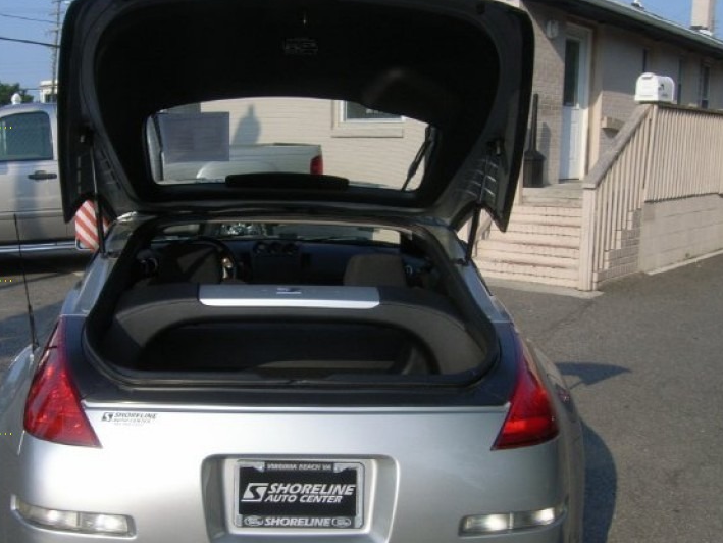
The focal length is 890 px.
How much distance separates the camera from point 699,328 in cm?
866

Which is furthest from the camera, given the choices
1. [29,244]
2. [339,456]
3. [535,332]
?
[29,244]

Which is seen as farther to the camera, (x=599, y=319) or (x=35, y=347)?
(x=599, y=319)

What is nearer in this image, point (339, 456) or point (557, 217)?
point (339, 456)

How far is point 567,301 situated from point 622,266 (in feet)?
5.51

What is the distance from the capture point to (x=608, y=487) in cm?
457

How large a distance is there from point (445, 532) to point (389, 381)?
1.52 feet

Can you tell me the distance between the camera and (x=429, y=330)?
3195mm

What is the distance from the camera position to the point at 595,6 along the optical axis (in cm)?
1303

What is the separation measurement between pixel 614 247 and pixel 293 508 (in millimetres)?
8962

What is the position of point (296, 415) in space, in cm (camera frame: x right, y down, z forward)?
(-19, 41, 250)

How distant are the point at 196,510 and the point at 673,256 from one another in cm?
1118

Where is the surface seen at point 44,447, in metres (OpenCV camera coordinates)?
(-0.91, 0.50, 2.47)

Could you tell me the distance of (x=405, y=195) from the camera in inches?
161

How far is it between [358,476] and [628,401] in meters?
4.12

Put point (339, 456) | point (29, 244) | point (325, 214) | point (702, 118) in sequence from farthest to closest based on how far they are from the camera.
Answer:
point (702, 118) > point (29, 244) > point (325, 214) > point (339, 456)

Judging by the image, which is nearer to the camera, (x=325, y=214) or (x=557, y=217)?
(x=325, y=214)

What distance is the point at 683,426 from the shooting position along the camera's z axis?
18.6 ft

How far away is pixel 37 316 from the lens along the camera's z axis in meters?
8.34

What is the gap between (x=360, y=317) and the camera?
316 centimetres

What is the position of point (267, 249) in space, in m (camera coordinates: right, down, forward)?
(-0.47, -0.11, 4.41)

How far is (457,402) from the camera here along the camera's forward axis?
2601mm

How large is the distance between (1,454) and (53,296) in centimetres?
690
